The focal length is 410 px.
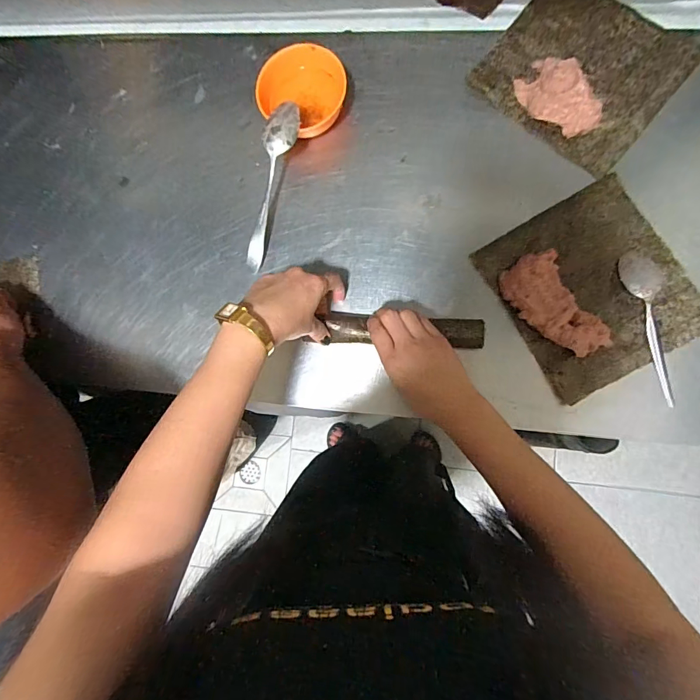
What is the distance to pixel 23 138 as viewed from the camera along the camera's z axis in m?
0.578

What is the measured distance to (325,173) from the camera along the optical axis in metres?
0.517

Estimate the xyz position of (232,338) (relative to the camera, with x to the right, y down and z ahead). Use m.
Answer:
(-0.098, -0.010, 0.346)

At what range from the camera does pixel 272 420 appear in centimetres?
131.0

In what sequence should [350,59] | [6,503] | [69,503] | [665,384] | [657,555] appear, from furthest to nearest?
[657,555] → [350,59] → [665,384] → [69,503] → [6,503]

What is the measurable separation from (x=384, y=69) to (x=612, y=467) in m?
1.183

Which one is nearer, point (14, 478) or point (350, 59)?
point (14, 478)

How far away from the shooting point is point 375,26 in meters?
0.529

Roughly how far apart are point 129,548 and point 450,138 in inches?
20.56

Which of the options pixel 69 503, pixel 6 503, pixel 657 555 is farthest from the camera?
pixel 657 555

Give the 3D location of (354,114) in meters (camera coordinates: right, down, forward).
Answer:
(0.006, -0.295, 0.516)

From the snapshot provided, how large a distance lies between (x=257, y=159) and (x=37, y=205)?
0.311 metres

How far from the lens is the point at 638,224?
1.525 ft

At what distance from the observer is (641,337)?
451 mm

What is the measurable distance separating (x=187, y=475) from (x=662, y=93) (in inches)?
25.00

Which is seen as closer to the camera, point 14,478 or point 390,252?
point 14,478

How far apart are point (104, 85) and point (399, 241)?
0.458 meters

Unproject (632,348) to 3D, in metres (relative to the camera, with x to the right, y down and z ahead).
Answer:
(0.309, -0.002, 0.452)

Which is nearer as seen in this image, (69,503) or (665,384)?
(69,503)

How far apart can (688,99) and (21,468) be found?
826 millimetres

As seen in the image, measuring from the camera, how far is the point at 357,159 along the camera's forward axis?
0.512m

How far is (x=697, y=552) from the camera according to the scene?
1136mm

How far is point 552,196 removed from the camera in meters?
0.477
